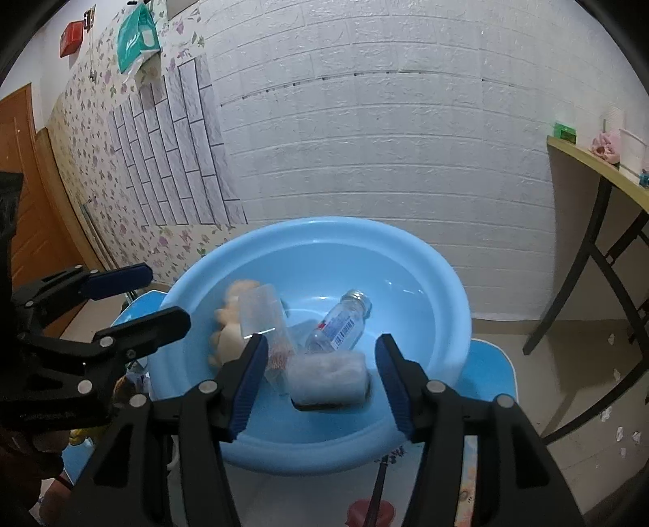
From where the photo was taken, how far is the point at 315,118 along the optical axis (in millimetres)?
519

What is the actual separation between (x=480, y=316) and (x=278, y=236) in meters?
0.810

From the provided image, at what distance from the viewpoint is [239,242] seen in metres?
0.266

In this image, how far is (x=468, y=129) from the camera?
42.7 cm

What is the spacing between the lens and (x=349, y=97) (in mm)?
466

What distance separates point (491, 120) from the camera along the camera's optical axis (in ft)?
1.277

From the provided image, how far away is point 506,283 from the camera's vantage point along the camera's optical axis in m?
0.644

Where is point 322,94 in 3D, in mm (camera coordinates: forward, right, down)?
(473, 2, -421)

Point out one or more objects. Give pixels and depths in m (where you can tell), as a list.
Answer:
- small labelled bottle [341,324]
- blue mat [491,365]: 0.196 m
- tan plush toy [227,333]
- blue basin [446,284]: 0.171 m

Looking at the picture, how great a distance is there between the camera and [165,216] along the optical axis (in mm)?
870

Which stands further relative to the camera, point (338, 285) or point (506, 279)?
point (506, 279)

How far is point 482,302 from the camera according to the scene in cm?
72.0

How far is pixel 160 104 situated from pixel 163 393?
2.894ft

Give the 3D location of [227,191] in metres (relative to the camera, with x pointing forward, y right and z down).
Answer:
(0.723, -0.301, -0.261)

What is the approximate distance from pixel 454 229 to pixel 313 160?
1.370 feet

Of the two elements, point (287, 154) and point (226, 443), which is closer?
point (226, 443)

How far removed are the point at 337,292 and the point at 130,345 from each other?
227mm

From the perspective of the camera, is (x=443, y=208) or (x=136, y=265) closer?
(x=136, y=265)
